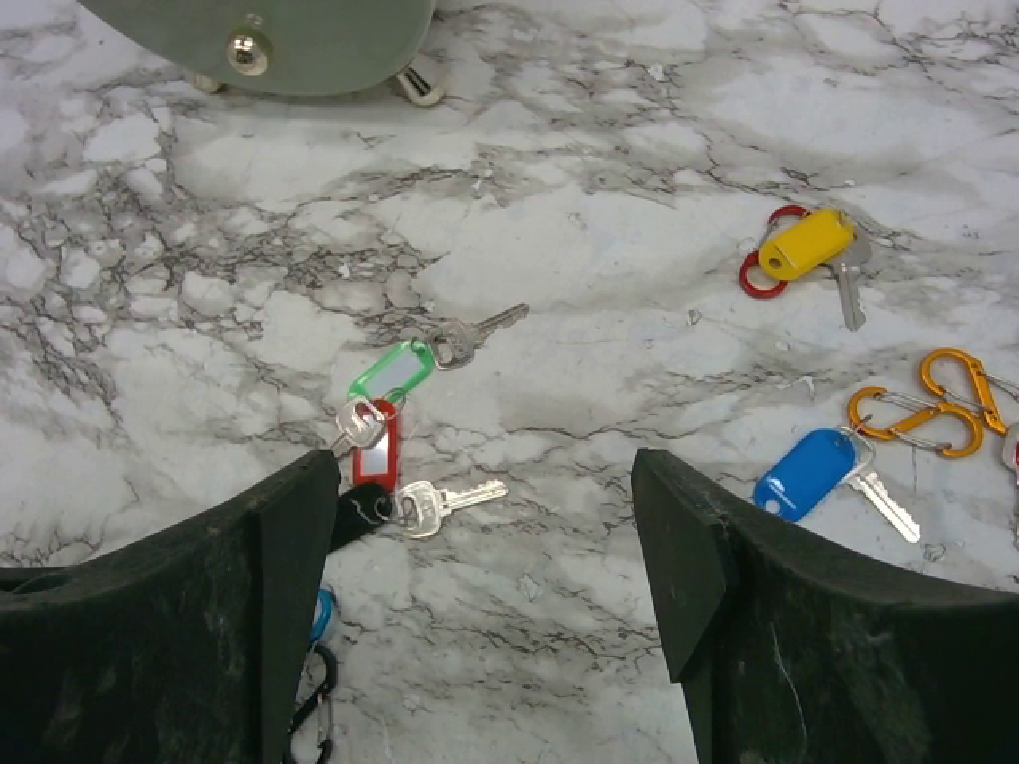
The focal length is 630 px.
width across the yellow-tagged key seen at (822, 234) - 2.1 centimetres
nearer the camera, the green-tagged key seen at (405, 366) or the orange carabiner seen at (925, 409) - The orange carabiner
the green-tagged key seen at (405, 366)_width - 2.2 centimetres
